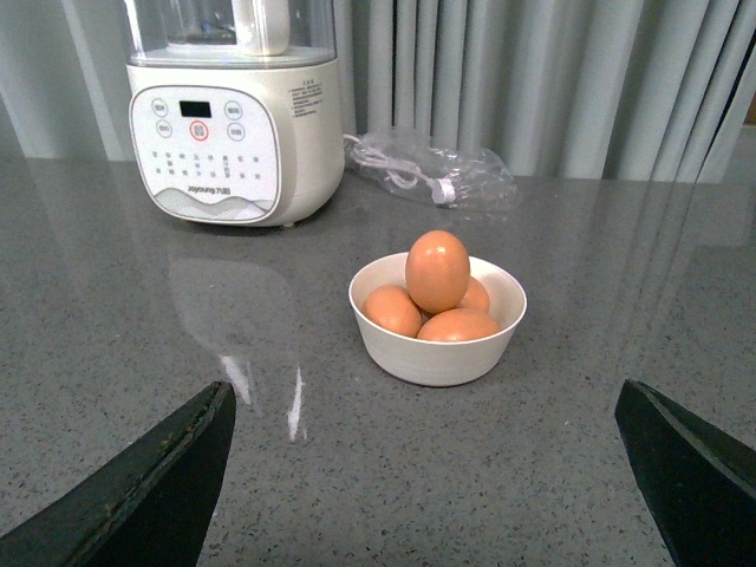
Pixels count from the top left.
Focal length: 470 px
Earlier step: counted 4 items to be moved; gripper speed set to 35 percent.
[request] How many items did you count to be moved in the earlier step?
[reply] I counted 4 items to be moved.
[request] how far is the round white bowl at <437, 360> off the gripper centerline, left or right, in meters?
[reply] 0.026 to the right
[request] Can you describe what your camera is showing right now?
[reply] A white bowl of brown eggs sits on a dark speckled countertop, with a white kitchen appliance and a plastic-wrapped cord behind it and black gripper fingers at the lower corners.
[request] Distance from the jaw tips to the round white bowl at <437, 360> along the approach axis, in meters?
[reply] 0.146
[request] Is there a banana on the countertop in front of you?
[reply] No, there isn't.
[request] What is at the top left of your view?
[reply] A white Joyoung kitchen appliance.
